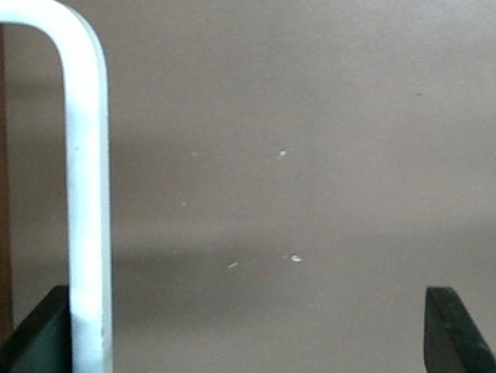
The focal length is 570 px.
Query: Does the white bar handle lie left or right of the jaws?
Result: left
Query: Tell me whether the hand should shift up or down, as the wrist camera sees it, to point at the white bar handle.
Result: up
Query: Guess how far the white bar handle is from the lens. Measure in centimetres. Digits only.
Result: 12.4
